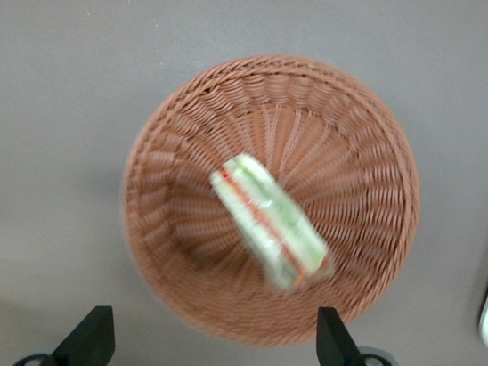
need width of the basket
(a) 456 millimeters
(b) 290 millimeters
b
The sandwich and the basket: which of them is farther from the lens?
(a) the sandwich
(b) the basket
b
